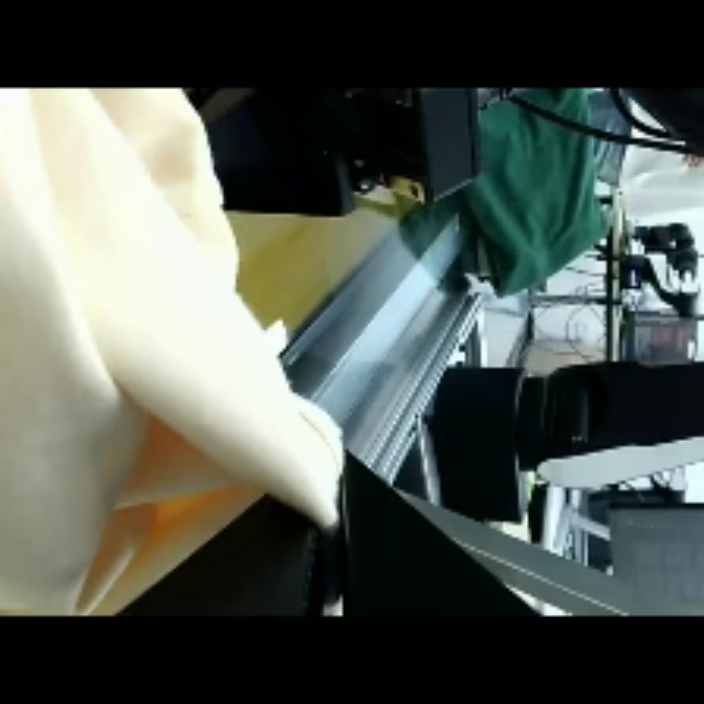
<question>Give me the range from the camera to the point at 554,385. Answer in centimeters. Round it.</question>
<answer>I'd say 64 cm.</answer>
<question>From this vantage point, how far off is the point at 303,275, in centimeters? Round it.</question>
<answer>It's 51 cm away.</answer>
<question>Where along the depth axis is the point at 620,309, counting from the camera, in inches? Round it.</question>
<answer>Roughly 110 in from the viewpoint.</answer>
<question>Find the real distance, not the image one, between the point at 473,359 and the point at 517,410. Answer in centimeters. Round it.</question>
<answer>20 cm or so.</answer>
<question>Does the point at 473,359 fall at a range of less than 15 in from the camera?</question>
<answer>Nope</answer>
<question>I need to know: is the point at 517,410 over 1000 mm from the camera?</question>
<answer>Nope</answer>
